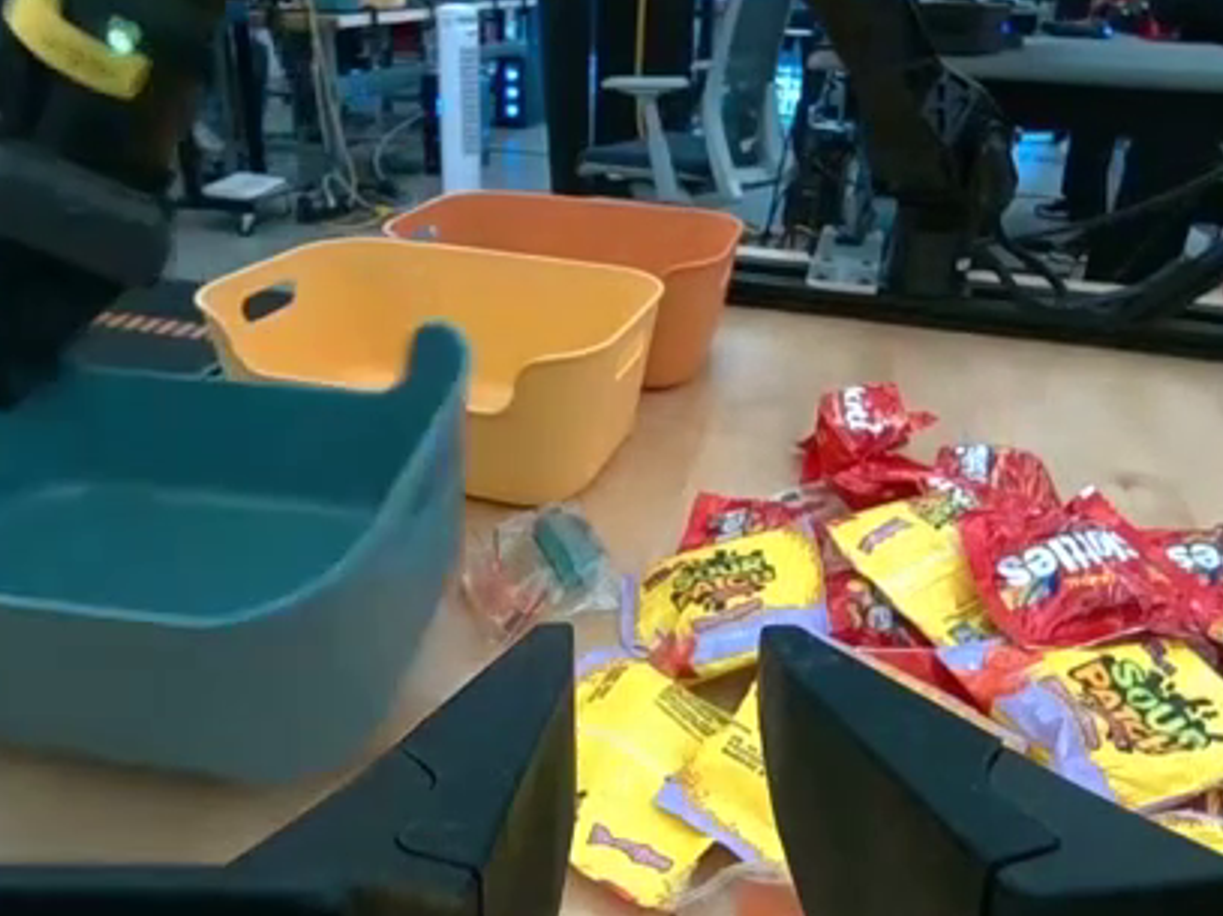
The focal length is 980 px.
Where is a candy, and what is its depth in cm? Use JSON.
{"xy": [743, 584], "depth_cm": 34.4}
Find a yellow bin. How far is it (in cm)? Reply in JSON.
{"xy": [317, 313], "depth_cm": 54.0}
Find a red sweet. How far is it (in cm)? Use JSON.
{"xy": [1077, 578], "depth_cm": 31.4}
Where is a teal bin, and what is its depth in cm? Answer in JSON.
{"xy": [115, 575], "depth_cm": 35.9}
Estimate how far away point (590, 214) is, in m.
0.659
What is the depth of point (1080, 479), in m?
0.486
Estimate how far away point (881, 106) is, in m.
0.605
